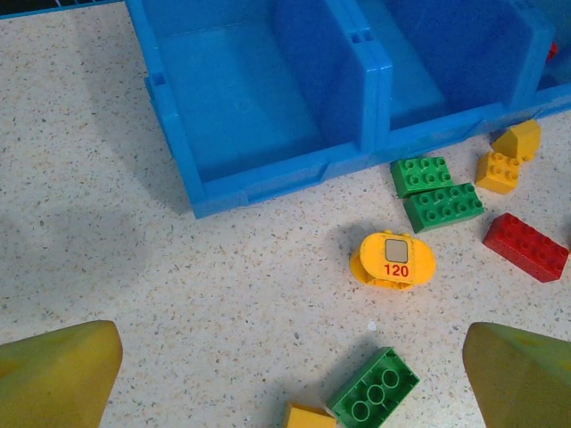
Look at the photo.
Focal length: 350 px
> Claim one: the green brick at (381, 383) sits left of the yellow brick at (498, 169). Claim two: the green brick at (381, 383) sits right of the yellow brick at (498, 169). Which claim is true, the first claim or the second claim?
Options: the first claim | the second claim
the first claim
> If the yellow brick at (498, 169) shifted slightly right in the frame, would the horizontal distance between the yellow brick at (498, 169) and the green brick at (381, 383) shrink?
Options: yes | no
no
